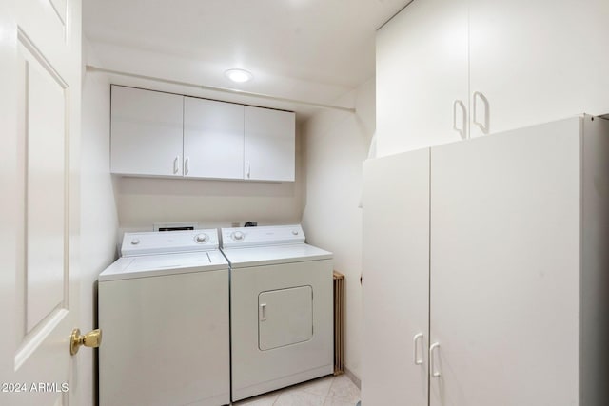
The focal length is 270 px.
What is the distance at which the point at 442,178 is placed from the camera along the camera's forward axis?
1.04m

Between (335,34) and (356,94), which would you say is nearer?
(335,34)

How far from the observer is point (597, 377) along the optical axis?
728 millimetres

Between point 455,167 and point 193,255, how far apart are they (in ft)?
6.71

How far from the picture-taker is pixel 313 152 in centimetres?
293

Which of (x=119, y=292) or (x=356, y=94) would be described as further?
(x=356, y=94)

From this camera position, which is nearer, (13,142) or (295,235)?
(13,142)

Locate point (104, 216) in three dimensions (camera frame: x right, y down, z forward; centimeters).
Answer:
(-143, 9, 193)

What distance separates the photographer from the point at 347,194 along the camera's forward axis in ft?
7.54

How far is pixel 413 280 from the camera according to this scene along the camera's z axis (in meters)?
1.16

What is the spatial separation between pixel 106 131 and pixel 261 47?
1.32 m

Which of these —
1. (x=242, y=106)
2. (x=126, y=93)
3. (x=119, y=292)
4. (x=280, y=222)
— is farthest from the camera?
(x=280, y=222)

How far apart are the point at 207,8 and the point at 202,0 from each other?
0.05m

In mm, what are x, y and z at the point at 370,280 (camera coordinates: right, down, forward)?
(342, 404, 1403)

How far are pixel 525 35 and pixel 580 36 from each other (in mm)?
148

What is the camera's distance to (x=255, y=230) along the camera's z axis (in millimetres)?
2732

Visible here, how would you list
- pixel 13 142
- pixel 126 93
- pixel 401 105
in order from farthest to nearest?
pixel 126 93 → pixel 401 105 → pixel 13 142

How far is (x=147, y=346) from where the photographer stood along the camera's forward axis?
69.0 inches

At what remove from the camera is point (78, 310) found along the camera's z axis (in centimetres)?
91

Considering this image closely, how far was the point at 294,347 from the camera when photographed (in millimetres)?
2137

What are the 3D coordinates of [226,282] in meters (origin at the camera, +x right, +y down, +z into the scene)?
(-0.56, 0.58, 1.95)

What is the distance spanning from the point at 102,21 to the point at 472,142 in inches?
73.1

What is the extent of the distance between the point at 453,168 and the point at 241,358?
6.19 ft
